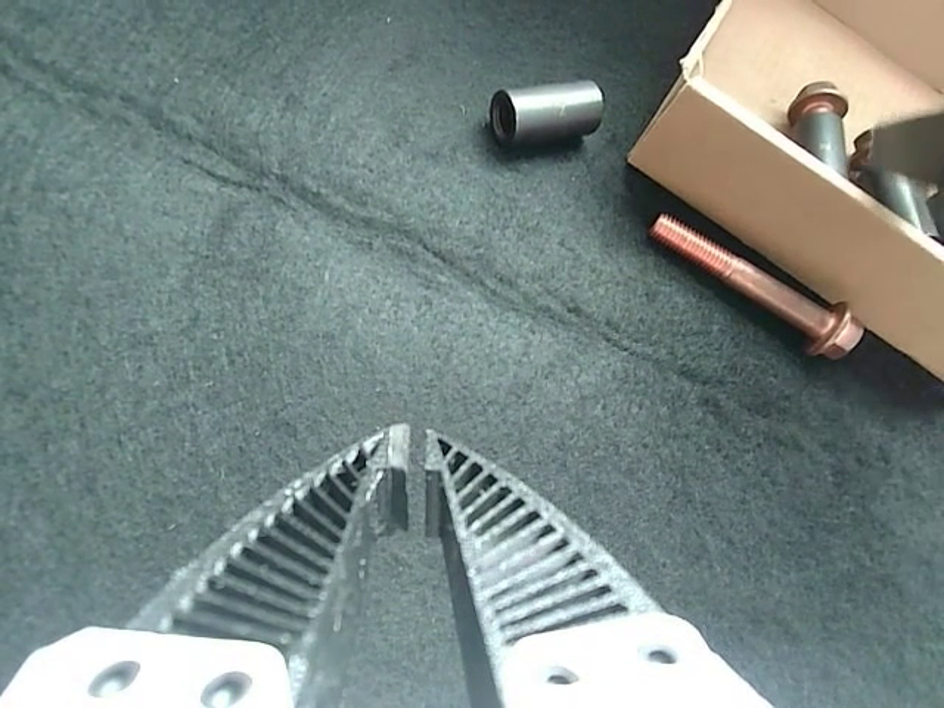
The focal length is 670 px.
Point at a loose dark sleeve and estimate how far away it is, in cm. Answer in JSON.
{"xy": [546, 112], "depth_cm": 21.5}
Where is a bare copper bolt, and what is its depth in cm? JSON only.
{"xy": [752, 285], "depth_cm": 22.3}
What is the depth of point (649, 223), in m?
0.23
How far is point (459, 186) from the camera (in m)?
0.22
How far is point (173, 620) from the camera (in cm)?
8.0
